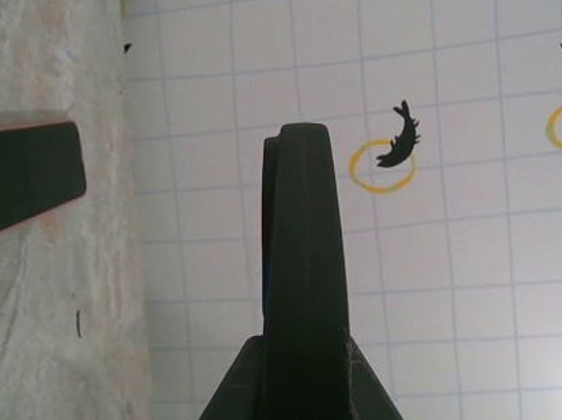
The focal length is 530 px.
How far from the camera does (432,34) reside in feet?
2.070

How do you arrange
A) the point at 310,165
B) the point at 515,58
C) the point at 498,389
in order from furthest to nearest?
the point at 498,389
the point at 515,58
the point at 310,165

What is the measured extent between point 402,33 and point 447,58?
0.206 feet

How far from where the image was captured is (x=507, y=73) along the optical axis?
0.622 meters

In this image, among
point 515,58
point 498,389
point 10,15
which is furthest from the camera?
point 498,389

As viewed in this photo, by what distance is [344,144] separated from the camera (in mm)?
661

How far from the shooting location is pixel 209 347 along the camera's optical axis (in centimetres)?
70.8

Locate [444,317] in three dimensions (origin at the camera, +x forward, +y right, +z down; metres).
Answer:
(0.664, 0.203, 0.133)

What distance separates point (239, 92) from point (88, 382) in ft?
1.230

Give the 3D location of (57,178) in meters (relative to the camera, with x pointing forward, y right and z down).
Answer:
(0.453, -0.189, -0.027)

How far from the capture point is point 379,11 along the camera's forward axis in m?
0.638

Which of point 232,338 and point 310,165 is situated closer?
point 310,165

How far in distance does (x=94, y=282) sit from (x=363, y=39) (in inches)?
16.38

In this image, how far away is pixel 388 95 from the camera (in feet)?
2.122

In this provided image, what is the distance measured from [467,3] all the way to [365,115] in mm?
181

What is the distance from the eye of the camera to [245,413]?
0.221ft

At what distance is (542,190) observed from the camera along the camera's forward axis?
0.630 meters

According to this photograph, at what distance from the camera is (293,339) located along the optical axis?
78 millimetres

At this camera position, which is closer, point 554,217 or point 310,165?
point 310,165

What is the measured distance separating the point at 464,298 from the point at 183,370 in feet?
1.225

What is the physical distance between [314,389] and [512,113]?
630 mm

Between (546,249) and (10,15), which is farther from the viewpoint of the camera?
(546,249)

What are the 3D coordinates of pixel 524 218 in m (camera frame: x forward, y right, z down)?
(0.637, 0.295, 0.010)
